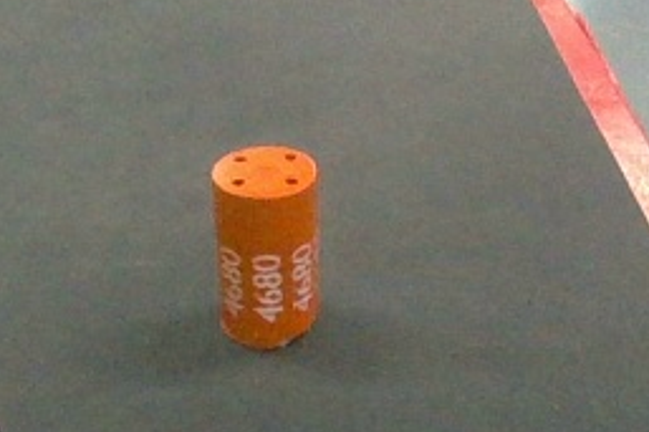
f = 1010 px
Exceeds 8 cm in width: the orange cap @ <266, 248>?
A. Yes B. No
Answer: B.
If you measured the orange cap @ <266, 248> with a tape, what would you get along its longest side?
A. 9 cm B. 16 cm
Answer: A.
